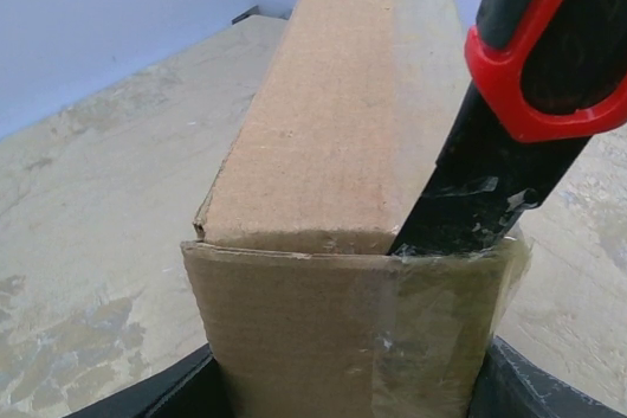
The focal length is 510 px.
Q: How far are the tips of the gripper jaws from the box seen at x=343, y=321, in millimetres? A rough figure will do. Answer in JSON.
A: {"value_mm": 46}
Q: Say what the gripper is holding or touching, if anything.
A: The dark gripper fingers at the bottom of the photo seem to be on either side of the end of a taped cardboard box.
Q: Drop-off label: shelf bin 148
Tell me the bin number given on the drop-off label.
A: The drop-off label gives bin number 148.
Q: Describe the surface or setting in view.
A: It is a pale, worn, beige-grey surface with patchy marks, next to a plain bluish-white wall.
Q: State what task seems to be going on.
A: A black tool with a red part seems to be going into or coming out of a taped cardboard box, perhaps to cut it open.
